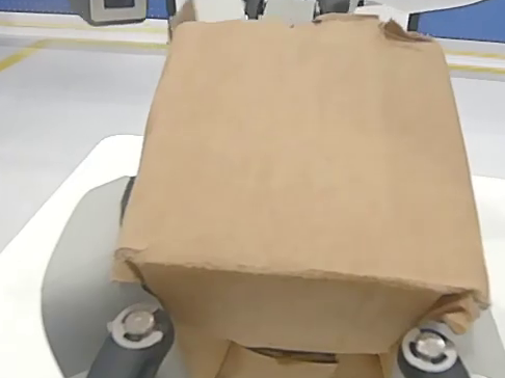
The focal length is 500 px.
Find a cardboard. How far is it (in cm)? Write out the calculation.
Position in the image: (299, 220)
Edges: (130, 198), (481, 249)
Size in pixels = sqrt((481 - 130)**2 + (249 - 198)**2) = 355 px
Physical size ~ 6.6 cm
Distance = focal length * physical size / size in pixels = 500 * 6.6 / 355 = 9.3 cm
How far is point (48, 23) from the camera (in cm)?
312.5
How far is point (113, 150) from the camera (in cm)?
65.5
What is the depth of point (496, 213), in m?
0.60
